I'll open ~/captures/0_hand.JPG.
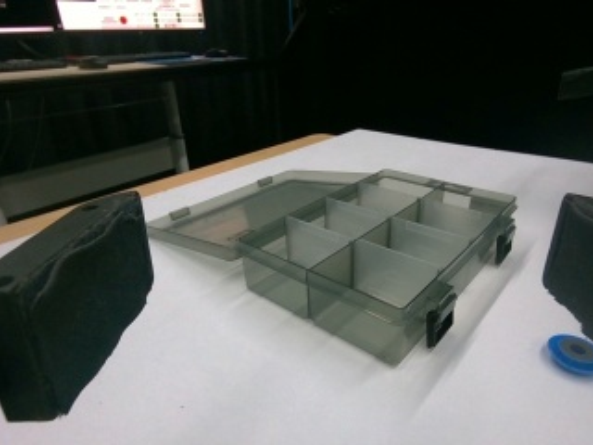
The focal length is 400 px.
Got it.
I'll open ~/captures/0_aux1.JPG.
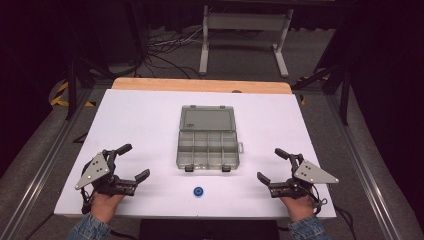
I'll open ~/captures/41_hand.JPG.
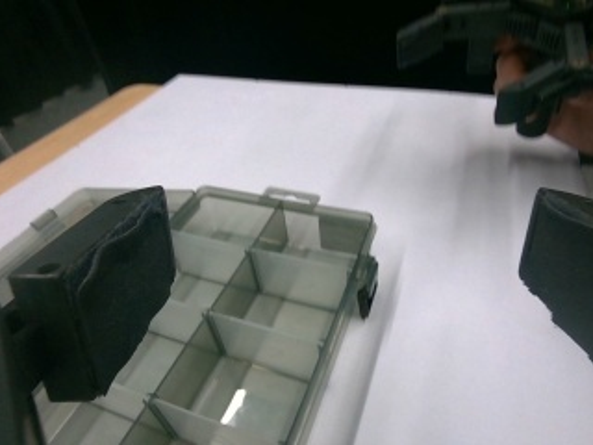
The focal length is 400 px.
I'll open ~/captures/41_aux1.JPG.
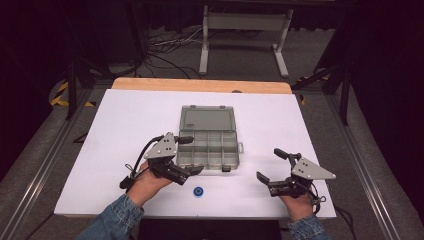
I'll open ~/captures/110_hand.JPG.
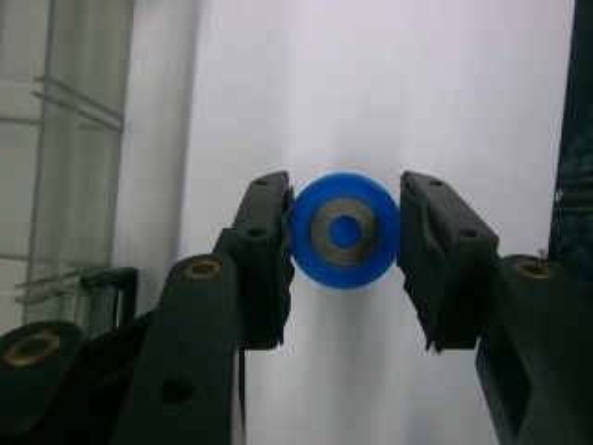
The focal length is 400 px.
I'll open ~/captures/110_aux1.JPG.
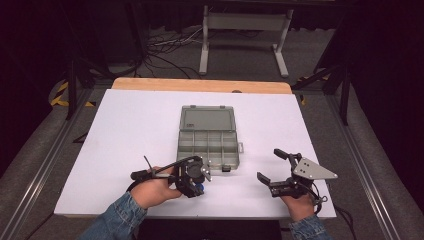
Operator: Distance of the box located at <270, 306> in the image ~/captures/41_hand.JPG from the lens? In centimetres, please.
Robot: 26.1 centimetres
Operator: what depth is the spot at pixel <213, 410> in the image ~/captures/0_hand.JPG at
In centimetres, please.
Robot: 20.4 centimetres
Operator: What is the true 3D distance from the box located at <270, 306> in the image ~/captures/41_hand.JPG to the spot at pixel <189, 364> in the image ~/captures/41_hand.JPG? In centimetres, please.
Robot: 6.8 centimetres
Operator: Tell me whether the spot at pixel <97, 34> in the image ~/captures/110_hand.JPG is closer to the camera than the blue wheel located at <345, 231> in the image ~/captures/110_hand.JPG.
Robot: no
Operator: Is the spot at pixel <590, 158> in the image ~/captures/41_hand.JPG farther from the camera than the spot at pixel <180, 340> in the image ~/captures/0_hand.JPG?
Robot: yes
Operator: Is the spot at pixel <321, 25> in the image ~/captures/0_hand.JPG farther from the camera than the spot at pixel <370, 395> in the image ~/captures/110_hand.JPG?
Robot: yes
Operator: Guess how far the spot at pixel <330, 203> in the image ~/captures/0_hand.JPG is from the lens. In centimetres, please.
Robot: 34.2 centimetres
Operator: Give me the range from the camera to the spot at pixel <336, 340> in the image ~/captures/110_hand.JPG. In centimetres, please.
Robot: 13.6 centimetres
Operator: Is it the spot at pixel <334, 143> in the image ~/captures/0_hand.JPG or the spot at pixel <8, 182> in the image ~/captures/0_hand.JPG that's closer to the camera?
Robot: the spot at pixel <334, 143> in the image ~/captures/0_hand.JPG
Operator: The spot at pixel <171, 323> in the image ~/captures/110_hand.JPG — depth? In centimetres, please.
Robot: 6.2 centimetres
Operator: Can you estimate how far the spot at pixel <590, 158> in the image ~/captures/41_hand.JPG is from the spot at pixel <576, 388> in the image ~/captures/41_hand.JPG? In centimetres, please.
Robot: 23.6 centimetres
